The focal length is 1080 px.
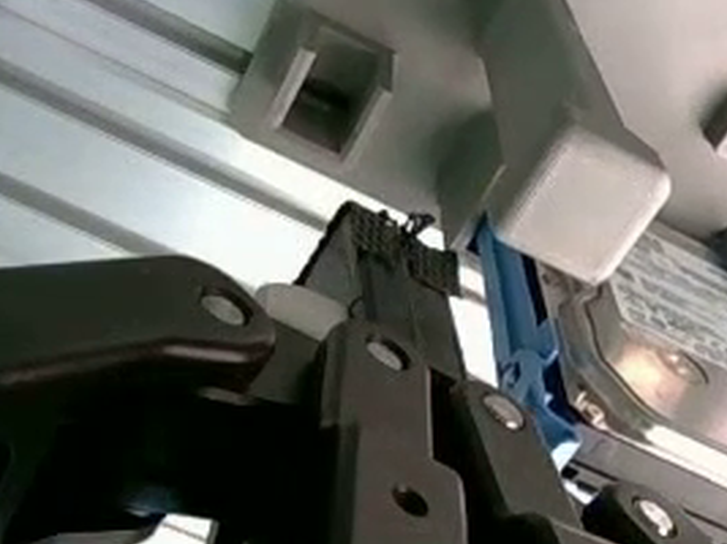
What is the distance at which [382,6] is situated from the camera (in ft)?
1.136

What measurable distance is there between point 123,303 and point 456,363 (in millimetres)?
50

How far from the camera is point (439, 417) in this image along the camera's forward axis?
12.7 centimetres

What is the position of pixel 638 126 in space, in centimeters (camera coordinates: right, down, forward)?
(9.0, -4.7, 36.1)

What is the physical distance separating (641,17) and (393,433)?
0.876 feet

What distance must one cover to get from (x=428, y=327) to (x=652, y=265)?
19.8 centimetres

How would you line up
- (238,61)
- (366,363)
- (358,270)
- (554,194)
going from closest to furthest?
(366,363)
(358,270)
(554,194)
(238,61)

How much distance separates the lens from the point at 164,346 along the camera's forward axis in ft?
0.336

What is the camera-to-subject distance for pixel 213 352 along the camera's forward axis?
106 mm

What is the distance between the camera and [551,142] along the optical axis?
0.220 m

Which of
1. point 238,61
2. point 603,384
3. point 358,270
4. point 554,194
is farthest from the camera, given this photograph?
point 238,61

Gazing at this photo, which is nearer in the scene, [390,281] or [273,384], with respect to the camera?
[273,384]

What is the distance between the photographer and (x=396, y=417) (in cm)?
11.3

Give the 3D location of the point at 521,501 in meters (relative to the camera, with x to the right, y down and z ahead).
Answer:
(0.016, 0.024, 0.111)

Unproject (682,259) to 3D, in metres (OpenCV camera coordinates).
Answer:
(0.100, -0.003, 0.344)

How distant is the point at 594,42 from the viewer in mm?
349

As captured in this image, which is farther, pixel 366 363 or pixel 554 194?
pixel 554 194

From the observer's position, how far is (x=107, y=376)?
0.097 meters

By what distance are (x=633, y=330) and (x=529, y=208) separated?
72 millimetres

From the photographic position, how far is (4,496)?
3.70 inches

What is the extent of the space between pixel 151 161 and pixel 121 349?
0.288m

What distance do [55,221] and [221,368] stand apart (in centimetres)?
30.0

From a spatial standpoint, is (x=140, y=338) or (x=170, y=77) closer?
(x=140, y=338)
